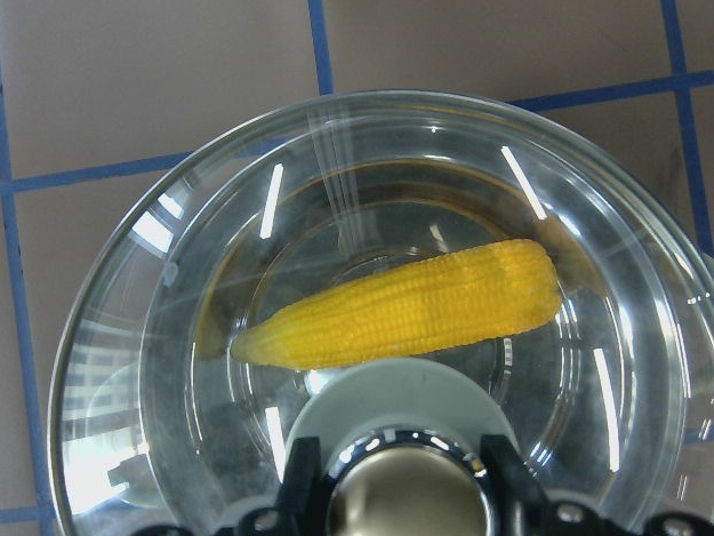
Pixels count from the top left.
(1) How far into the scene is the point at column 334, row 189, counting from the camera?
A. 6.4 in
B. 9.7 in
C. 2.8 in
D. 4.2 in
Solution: B
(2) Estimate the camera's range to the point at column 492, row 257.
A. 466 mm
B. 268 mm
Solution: B
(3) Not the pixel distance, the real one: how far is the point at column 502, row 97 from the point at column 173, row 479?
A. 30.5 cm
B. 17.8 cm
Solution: A
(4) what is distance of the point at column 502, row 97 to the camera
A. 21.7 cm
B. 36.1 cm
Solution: B
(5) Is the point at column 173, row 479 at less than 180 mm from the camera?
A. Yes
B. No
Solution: B
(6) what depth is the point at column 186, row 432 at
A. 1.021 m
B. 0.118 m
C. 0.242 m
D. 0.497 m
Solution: C
